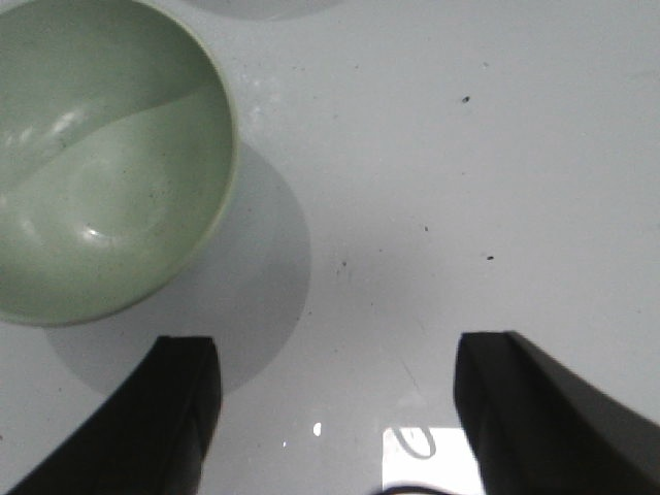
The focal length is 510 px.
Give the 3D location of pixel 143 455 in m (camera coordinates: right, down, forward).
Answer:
(-0.028, 0.033, 0.078)

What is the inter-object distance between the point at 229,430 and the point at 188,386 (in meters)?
0.161

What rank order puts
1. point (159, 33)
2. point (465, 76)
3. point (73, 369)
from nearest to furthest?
point (159, 33) → point (73, 369) → point (465, 76)

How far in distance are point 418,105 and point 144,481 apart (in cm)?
23.1

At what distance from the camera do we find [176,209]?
0.848 ft

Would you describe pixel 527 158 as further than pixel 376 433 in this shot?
Yes

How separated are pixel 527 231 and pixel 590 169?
46 mm

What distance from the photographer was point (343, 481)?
0.771 ft

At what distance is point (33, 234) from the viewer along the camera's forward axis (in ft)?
0.844

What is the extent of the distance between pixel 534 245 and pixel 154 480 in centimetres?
22.2

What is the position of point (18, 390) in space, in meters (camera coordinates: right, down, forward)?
(-0.147, 0.074, 0.245)

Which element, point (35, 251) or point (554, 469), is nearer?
point (554, 469)

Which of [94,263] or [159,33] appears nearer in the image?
[159,33]

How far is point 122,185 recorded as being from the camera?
10.28 inches

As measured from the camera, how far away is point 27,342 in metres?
0.248

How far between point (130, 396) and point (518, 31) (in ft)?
0.877

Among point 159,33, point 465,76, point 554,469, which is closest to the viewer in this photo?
point 554,469

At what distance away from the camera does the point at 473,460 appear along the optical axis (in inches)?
9.19

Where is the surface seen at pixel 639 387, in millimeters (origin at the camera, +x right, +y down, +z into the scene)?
(146, 71, 239)

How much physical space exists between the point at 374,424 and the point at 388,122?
0.150 metres

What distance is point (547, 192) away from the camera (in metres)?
0.257

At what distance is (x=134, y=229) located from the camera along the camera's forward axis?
25.7 centimetres

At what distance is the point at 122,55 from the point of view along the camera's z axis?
245mm
